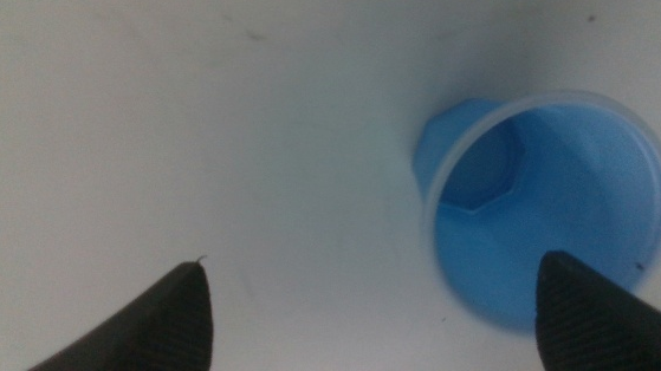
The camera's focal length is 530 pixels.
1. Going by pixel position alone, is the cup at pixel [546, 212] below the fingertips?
no
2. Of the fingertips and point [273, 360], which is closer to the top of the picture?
the fingertips
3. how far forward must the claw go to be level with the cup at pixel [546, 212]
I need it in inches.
3.4 in
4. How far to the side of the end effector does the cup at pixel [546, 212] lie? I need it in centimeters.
right 6.9 cm
